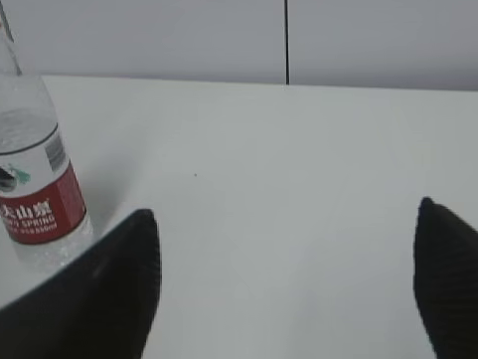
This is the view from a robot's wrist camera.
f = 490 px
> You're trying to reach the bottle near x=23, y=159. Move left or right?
left
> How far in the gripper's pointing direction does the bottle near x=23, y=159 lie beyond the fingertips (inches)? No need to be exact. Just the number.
9
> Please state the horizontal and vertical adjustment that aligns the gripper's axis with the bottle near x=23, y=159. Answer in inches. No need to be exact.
left 7, down 4
